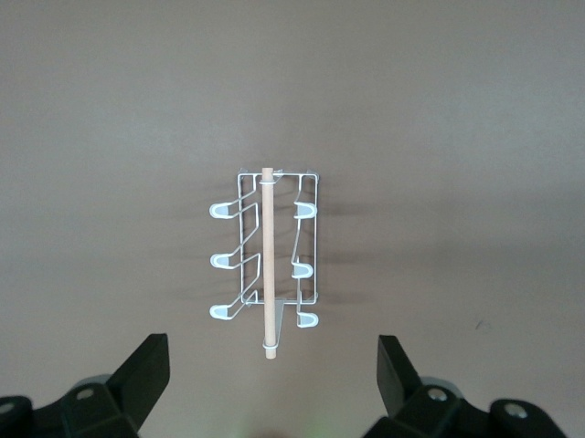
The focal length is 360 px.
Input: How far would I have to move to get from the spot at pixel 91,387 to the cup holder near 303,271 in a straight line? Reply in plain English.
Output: distance from the spot at pixel 91,387 to the cup holder near 303,271 is roughly 34.8cm
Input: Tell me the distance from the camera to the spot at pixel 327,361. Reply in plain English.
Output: The depth of the spot at pixel 327,361 is 65.8cm.
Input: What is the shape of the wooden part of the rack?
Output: A long, straight, slender rod
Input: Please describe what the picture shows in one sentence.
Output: A white wire rack with several pale-tipped prongs and a light wooden rod stands on a plain greyish surface, with two black gripper fingers visible at the bottom corners.
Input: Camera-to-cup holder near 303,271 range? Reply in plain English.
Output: From the viewpoint of this photo, the cup holder near 303,271 is 46.1cm away.
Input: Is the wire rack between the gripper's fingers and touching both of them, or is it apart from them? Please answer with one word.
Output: Apart
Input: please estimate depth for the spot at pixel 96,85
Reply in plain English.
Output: The estimated depth of the spot at pixel 96,85 from the camera is 58.5cm.
